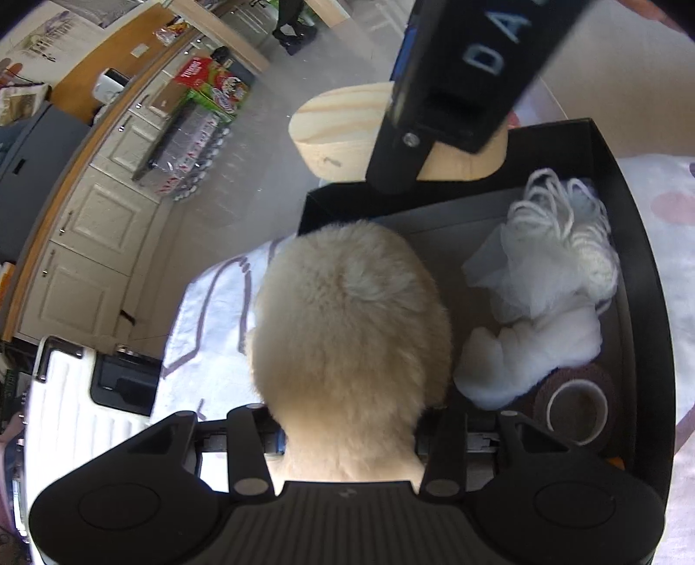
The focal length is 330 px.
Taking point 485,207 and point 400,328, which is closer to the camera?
point 400,328

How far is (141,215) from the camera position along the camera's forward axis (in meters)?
1.10

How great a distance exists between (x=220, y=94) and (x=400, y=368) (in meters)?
1.56

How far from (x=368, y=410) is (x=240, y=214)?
0.80 metres

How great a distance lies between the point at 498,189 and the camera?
0.542 ft

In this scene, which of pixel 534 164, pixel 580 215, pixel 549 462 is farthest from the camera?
pixel 534 164

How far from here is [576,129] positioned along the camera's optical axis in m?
0.11

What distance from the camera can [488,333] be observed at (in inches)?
5.36

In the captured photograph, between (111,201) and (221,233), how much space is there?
661mm

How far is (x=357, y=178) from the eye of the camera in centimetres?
12.8

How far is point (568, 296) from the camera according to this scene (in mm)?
114

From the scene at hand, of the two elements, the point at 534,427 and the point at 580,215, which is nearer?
the point at 534,427

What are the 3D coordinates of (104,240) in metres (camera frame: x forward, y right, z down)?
(0.965, -0.926, -0.297)

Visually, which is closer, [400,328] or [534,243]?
[400,328]

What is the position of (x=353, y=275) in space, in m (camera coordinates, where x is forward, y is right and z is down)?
(0.108, 0.002, -0.014)

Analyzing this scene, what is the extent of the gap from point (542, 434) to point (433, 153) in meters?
0.10

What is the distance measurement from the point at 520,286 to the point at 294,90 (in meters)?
1.16

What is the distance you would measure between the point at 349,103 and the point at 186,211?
1189mm

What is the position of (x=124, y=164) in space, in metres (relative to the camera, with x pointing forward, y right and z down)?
(1.007, -0.926, -0.638)

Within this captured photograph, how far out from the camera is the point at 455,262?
0.17m

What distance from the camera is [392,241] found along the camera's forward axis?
0.396 ft

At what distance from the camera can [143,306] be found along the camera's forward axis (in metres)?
1.04

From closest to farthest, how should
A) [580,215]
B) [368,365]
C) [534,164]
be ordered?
[368,365]
[580,215]
[534,164]
